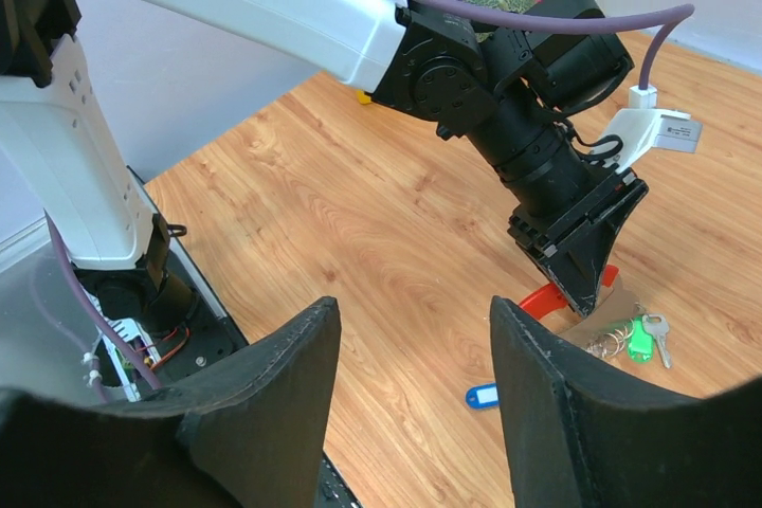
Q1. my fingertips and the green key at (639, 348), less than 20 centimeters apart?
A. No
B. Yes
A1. A. No

